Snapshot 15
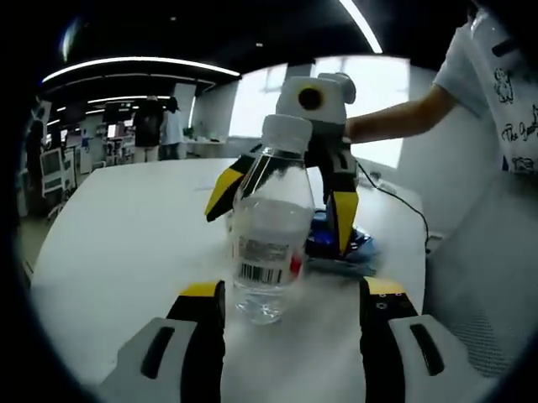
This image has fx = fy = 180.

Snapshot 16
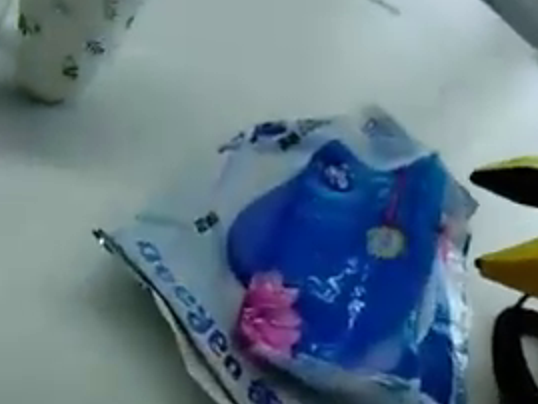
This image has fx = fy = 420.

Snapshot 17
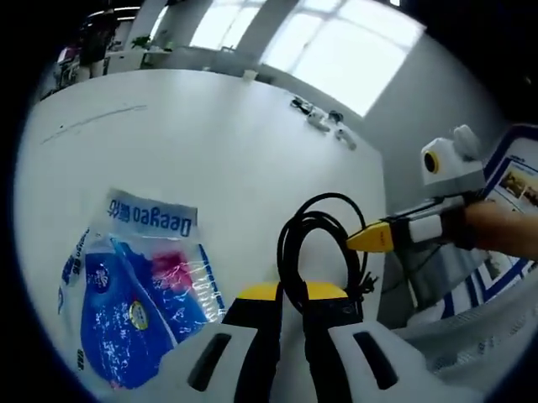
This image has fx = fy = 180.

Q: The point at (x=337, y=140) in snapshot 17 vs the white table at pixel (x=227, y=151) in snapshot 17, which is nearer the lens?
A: Between the point at (x=337, y=140) in snapshot 17 and the white table at pixel (x=227, y=151) in snapshot 17, the one that comes first in depth is the white table at pixel (x=227, y=151) in snapshot 17.
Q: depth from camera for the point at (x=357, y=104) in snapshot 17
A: The distance between the lens and the point at (x=357, y=104) in snapshot 17 is 172.5 centimeters.
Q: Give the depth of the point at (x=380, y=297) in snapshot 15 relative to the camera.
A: The distance from the camera to the point at (x=380, y=297) in snapshot 15 comes out to 7.6 centimeters.
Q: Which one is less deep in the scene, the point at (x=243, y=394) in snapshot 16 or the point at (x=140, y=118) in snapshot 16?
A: When the point at (x=243, y=394) in snapshot 16 and the point at (x=140, y=118) in snapshot 16 are compared by distance to the camera, the closer is the point at (x=243, y=394) in snapshot 16.
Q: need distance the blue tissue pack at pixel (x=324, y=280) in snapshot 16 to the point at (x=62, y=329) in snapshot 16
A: The distance separating the blue tissue pack at pixel (x=324, y=280) in snapshot 16 and the point at (x=62, y=329) in snapshot 16 is roughly 10.7 centimeters.
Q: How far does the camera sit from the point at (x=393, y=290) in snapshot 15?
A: The distance from the camera to the point at (x=393, y=290) in snapshot 15 is 7.9 centimeters.
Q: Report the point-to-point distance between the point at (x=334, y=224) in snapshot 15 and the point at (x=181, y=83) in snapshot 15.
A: Straight-line distance, the point at (x=334, y=224) in snapshot 15 to the point at (x=181, y=83) in snapshot 15: 597.2 centimeters.
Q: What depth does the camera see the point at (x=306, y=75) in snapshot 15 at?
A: Relative to the camera, the point at (x=306, y=75) in snapshot 15 sits at a depth of 257.1 centimeters.
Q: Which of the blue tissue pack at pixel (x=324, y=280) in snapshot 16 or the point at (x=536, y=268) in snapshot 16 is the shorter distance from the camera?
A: For the blue tissue pack at pixel (x=324, y=280) in snapshot 16 versus the point at (x=536, y=268) in snapshot 16, closer to the camera is the point at (x=536, y=268) in snapshot 16.
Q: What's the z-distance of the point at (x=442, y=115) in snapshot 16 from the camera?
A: The point at (x=442, y=115) in snapshot 16 lies at roughly 37.9 centimeters from the camera.
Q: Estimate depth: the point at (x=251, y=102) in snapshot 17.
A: From the look of it, the point at (x=251, y=102) in snapshot 17 is 56.2 centimeters from the camera.
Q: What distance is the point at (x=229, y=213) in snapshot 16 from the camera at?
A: The range from the camera to the point at (x=229, y=213) in snapshot 16 is 18.3 centimeters.
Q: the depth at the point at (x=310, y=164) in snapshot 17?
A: The distance from the camera to the point at (x=310, y=164) in snapshot 17 is 39.1 centimeters.
